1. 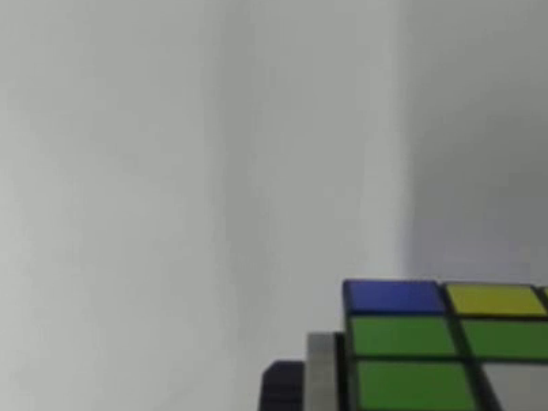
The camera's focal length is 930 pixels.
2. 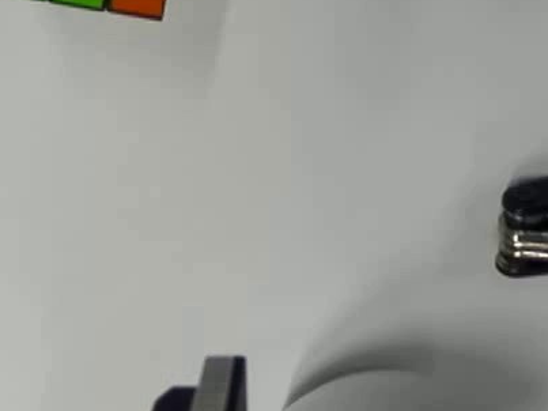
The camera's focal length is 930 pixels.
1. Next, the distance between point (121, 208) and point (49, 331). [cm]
8.0cm
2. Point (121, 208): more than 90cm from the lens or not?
nope
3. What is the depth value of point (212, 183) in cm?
40.8cm
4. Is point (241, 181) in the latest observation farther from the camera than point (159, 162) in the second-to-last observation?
yep
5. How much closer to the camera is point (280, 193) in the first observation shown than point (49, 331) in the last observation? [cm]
24.3cm
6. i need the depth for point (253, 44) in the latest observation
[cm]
37.2cm
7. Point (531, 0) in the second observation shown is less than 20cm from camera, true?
nope
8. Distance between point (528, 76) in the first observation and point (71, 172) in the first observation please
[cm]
9.8cm
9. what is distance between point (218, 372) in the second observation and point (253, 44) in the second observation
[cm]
23.8cm
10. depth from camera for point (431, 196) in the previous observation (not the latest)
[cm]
20.1cm
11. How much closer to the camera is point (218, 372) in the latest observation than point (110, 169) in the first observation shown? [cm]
5.0cm
